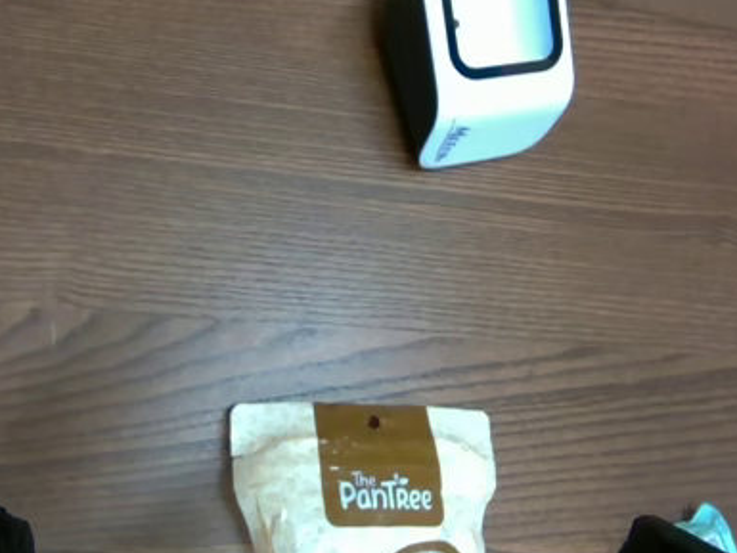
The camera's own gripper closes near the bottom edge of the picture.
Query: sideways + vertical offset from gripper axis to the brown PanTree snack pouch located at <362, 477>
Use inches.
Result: 0.8 inches right, 5.4 inches down
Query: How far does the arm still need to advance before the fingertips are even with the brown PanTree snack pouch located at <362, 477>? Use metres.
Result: 0.178 metres
